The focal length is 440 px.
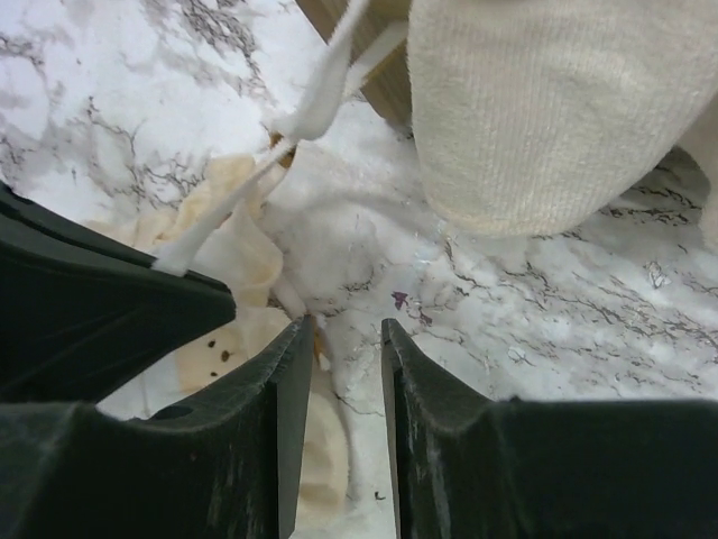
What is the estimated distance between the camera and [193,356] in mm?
203

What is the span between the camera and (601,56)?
100 mm

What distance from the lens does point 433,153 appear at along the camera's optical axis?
137 mm

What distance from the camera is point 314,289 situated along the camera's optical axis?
242mm

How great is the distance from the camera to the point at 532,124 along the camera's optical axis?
4.71 inches

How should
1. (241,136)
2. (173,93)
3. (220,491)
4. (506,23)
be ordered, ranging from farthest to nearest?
(173,93) > (241,136) > (506,23) > (220,491)

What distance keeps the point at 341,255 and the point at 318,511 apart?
13.0 cm

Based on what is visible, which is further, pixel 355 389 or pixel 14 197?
pixel 355 389

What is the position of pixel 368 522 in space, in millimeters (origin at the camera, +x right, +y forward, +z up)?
(3, 224, -128)

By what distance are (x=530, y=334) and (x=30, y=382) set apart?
0.640 feet

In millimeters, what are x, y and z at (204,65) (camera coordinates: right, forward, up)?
(-101, 279, 132)

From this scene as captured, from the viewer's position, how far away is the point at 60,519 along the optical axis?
3.6 centimetres

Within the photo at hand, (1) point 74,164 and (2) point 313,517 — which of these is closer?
(2) point 313,517

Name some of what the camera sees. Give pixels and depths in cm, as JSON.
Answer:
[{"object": "tabletop", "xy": [561, 320], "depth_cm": 20.1}]

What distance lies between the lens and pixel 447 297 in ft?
0.717

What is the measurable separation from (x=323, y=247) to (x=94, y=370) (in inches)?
4.94

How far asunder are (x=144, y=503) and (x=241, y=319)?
163 mm

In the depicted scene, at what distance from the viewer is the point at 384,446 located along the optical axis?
224 mm
